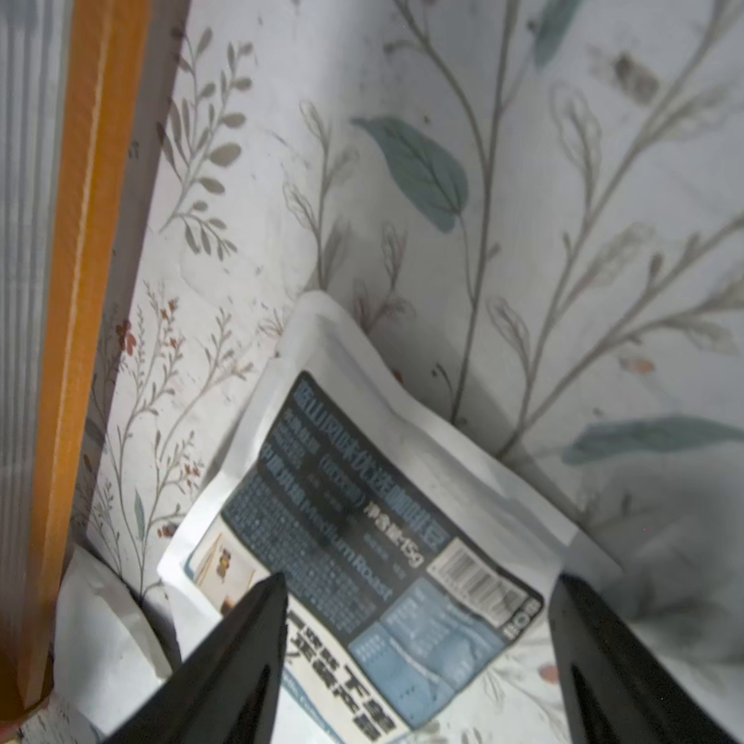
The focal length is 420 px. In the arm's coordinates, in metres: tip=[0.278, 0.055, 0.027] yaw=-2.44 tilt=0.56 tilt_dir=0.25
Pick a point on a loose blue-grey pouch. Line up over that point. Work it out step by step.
Loose blue-grey pouch: at (364, 515)
Where the gripper would land: (448, 574)
Gap right in the picture: about -0.023 m
Gap up in the picture: about 0.009 m
Picture right, in the arm's axes = (cos(yaw), sin(yaw)) = (cos(-2.44), sin(-2.44)) = (-0.764, -0.645)
Picture up, in the arm's axes = (-sin(yaw), cos(yaw)) = (0.645, -0.764)
Move = gap right * picture right + gap up * picture up = -0.023 * (-0.764, -0.645) + 0.009 * (0.645, -0.764) = (0.023, 0.008) m
Target = tip + move = (0.278, 0.055) + (0.023, 0.008) = (0.301, 0.063) m
Distance to move = sqrt(0.023^2 + 0.008^2) = 0.024 m
Lined up to begin with (within 0.02 m)? 0.024 >= 0.02, so no
